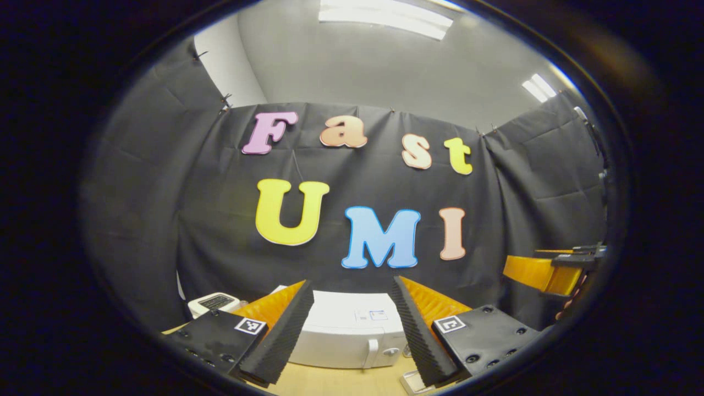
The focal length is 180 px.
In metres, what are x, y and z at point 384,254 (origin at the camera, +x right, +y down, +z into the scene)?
(0.146, 0.278, 0.748)

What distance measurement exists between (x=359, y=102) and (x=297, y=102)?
1.563 meters

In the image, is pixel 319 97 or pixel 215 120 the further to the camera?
pixel 319 97

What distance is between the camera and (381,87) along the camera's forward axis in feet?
6.294

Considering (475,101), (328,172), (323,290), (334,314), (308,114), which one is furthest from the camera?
(475,101)

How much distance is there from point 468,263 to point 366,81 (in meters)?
2.510

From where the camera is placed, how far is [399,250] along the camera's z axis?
0.760 metres

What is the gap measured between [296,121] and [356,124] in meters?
0.380

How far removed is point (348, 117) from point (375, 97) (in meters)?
1.598

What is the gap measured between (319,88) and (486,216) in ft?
8.698

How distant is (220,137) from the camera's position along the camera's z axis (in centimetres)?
83.8

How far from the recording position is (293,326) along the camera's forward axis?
0.271 feet

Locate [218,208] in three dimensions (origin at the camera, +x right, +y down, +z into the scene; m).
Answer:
(-0.659, 0.046, 0.689)

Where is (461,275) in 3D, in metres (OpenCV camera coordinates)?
(0.588, 0.455, 0.731)

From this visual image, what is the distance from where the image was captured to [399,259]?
74.8 cm

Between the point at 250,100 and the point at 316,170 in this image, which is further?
the point at 250,100

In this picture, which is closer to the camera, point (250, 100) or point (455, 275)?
point (455, 275)

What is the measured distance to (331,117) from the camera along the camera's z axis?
100.2 centimetres

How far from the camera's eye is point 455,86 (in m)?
1.544

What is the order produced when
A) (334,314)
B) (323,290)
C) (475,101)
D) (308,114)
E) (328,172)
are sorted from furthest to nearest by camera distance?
(475,101), (308,114), (328,172), (323,290), (334,314)

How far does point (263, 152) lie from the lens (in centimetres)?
86.1

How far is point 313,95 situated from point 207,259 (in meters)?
2.680

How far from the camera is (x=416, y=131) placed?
1.035m
